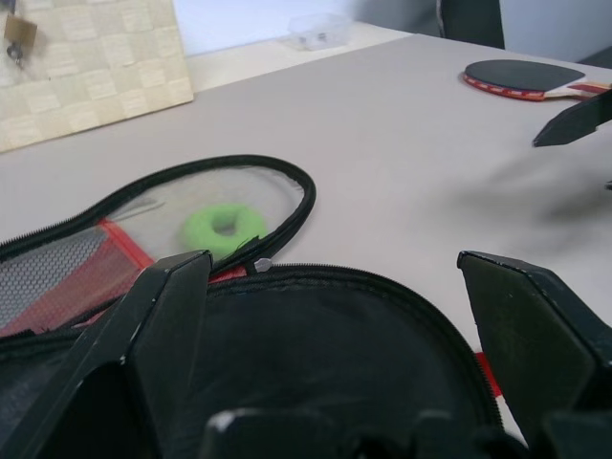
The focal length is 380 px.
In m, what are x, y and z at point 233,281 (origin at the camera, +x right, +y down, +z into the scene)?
(-0.046, 0.031, 0.242)

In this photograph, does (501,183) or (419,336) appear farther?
(501,183)

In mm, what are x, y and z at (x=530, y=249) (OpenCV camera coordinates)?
(162, 11, 267)

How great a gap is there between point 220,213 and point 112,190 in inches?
5.48

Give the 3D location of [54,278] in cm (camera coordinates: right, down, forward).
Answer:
(-18.1, 3.3, 26.8)

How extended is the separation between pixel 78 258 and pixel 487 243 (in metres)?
0.305

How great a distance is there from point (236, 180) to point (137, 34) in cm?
26.6

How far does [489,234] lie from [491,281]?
215 millimetres

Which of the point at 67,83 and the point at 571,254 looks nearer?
the point at 571,254

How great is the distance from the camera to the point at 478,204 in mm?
310

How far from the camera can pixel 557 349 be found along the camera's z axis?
65 millimetres

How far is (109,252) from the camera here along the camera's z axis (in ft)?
0.931

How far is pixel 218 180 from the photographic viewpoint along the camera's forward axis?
362 mm

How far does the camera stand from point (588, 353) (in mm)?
59

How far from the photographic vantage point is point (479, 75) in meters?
0.555

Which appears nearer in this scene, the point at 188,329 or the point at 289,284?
the point at 188,329

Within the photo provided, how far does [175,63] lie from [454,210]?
0.419 meters

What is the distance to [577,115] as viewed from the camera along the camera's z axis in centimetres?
25.6

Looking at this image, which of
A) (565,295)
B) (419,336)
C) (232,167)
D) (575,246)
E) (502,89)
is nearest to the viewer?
(565,295)

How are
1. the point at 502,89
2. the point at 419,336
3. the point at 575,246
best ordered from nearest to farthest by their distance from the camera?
the point at 419,336
the point at 575,246
the point at 502,89

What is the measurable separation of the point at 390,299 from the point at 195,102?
1.459ft

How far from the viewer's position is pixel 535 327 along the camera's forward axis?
7.1cm

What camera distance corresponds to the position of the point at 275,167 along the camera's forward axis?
36.2 cm
